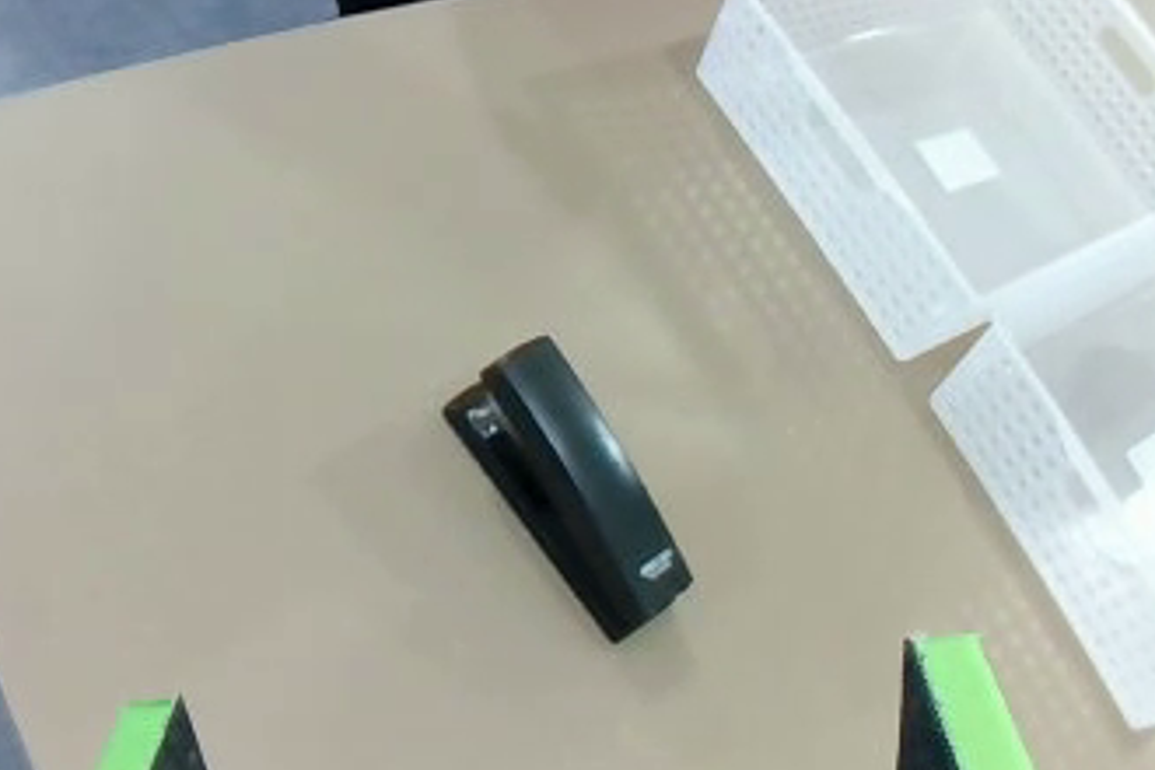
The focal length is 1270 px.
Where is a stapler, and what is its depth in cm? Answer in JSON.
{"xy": [568, 491], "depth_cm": 46.7}
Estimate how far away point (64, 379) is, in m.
0.486
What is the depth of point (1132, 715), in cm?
52.0
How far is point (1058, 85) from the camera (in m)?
0.745
